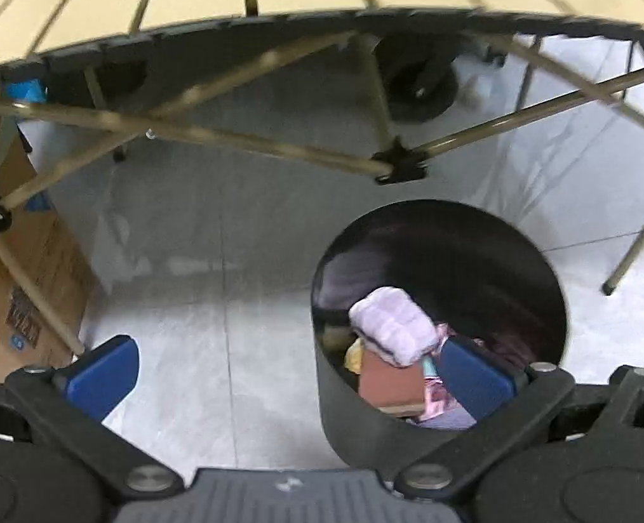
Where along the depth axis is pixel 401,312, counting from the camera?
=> Approx. 48.9 cm.
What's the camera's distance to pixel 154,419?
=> Approx. 58.0 cm.
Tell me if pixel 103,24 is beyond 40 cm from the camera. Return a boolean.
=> False
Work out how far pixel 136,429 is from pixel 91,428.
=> Approx. 57.2 cm.
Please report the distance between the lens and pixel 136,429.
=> Approx. 56.9 cm.
